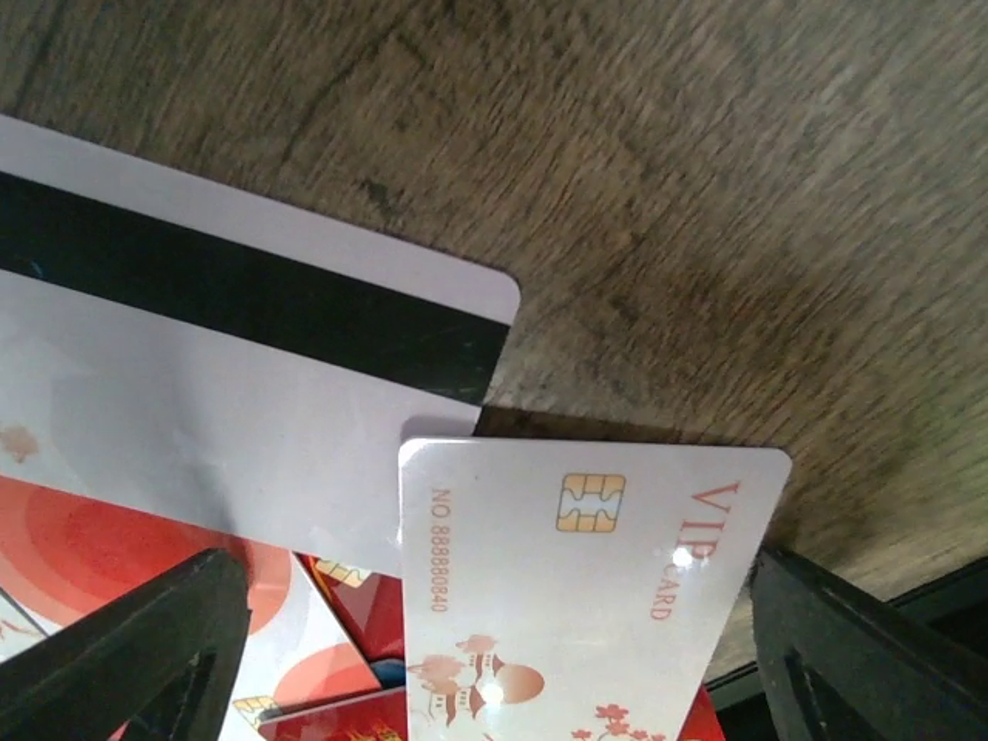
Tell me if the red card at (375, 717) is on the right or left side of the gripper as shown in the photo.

left

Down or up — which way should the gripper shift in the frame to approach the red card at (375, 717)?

down

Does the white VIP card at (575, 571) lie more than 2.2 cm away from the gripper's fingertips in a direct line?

No.

